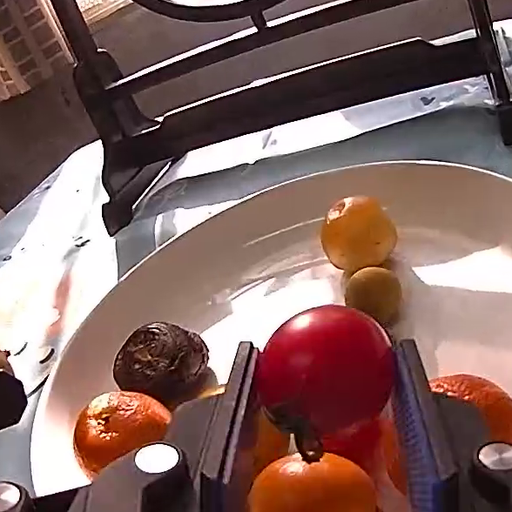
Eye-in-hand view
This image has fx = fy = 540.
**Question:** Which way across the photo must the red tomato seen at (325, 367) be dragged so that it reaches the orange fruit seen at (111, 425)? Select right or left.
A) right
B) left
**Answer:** B

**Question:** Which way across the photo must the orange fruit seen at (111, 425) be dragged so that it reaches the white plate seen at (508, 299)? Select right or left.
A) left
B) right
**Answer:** B

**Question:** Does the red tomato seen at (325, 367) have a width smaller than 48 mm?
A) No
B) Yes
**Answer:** B

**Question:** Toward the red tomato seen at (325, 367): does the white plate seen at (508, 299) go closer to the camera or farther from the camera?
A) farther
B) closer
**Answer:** B

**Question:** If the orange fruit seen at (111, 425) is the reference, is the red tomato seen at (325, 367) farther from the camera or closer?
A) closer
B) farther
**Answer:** A

